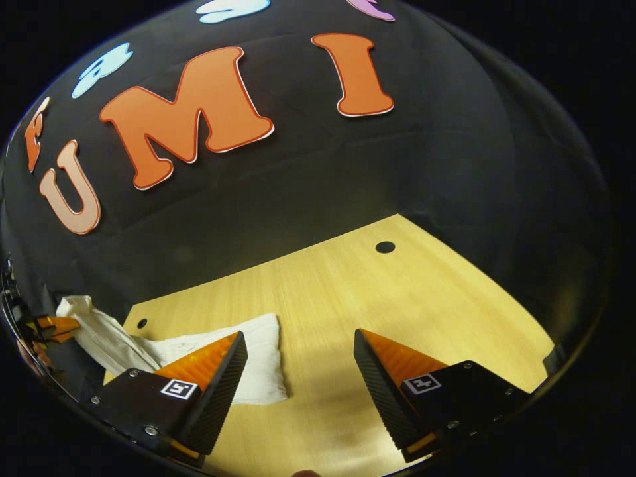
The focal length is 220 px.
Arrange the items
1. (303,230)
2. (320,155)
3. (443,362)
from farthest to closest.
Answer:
(303,230) → (320,155) → (443,362)

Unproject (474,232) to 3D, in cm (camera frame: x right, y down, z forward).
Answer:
(52.7, -2.5, 56.8)

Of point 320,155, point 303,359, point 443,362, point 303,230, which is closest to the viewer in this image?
point 443,362

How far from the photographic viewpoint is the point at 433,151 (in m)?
0.537

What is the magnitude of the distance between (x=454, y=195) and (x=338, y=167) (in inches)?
15.27

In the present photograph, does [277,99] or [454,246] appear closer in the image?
[277,99]

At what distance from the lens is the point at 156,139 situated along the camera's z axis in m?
0.317

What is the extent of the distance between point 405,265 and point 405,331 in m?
0.202

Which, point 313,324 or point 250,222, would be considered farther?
point 250,222

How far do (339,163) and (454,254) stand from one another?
15.55 inches

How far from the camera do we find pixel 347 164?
519mm

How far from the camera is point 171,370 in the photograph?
7.3 cm

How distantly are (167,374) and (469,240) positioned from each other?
802 mm

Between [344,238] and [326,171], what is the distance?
253mm

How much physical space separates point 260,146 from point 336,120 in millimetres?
192

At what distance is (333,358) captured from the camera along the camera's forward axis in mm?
335

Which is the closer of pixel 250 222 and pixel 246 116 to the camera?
pixel 246 116

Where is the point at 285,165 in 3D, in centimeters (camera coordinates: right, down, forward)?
(-7.4, -19.6, 47.4)

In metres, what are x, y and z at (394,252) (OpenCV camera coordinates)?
(0.208, 0.040, 0.548)

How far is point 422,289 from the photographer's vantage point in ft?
1.358

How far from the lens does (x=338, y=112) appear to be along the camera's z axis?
41.5 cm

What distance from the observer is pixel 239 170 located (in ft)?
1.463

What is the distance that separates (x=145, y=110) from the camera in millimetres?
257
